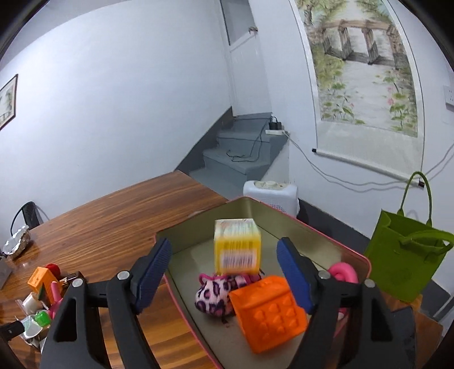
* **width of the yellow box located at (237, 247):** 1.8 in
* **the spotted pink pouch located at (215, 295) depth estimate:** 6.0 in
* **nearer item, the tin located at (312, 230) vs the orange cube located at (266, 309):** the orange cube
